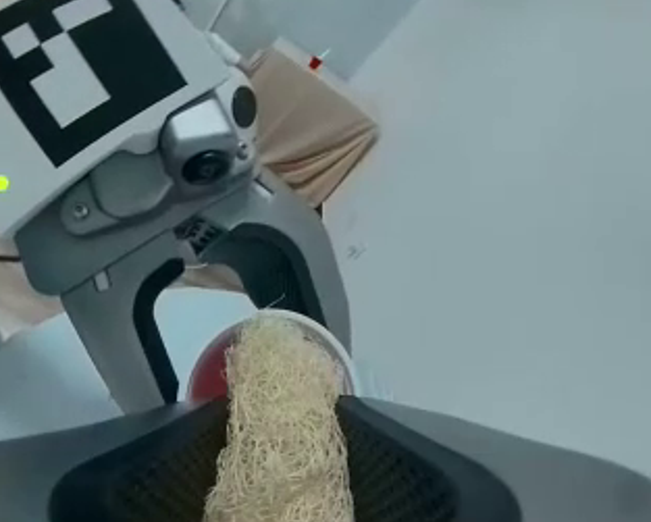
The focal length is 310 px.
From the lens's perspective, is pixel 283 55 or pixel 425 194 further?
pixel 283 55

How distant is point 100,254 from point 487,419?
87.5cm

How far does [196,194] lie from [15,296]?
4.856 ft

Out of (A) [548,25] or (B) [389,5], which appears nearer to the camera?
(A) [548,25]

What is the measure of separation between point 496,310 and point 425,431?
886 mm

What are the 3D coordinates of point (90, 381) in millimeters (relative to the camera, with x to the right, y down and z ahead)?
(-251, 137, 275)

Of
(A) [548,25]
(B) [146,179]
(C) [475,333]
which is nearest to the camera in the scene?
(B) [146,179]

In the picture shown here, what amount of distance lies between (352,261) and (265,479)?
149.9 centimetres

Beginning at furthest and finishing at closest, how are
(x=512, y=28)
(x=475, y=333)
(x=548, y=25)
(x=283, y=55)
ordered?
(x=283, y=55) → (x=512, y=28) → (x=548, y=25) → (x=475, y=333)

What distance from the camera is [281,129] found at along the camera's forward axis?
1.89 meters

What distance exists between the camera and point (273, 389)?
0.10 meters

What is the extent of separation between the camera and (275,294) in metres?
0.16

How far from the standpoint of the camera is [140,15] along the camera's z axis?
0.07 meters

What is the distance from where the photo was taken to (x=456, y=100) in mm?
1414

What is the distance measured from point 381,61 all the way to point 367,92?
0.26 m

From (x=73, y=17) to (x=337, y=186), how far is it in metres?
2.13

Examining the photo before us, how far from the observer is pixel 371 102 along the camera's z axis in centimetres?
215.1

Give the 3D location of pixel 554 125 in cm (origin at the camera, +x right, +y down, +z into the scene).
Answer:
(78.3, -43.8, 88.8)

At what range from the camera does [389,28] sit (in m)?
1.99

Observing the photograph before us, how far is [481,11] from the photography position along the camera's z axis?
1.53m

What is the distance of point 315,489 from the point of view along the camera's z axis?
0.272ft

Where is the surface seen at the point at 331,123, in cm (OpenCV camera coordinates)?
(5.1, -88.2, 190.2)

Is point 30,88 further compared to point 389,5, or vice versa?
point 389,5
